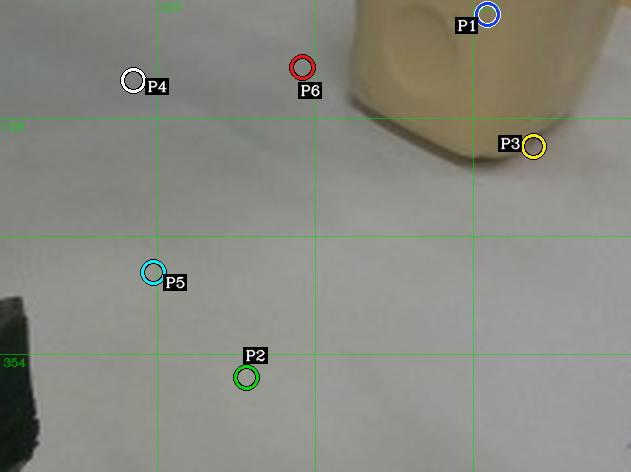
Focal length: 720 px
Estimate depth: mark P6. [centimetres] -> 33.9 centimeters
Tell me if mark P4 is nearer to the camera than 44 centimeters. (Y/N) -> Y
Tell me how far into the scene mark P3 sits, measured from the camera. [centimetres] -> 30.6 centimeters
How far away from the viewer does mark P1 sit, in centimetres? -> 24.8 centimeters
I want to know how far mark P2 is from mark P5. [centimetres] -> 5.3 centimeters
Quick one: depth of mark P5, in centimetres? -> 23.6 centimeters
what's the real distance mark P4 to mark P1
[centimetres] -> 15.4 centimeters
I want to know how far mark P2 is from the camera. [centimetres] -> 20.8 centimeters
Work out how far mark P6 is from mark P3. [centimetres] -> 10.9 centimeters
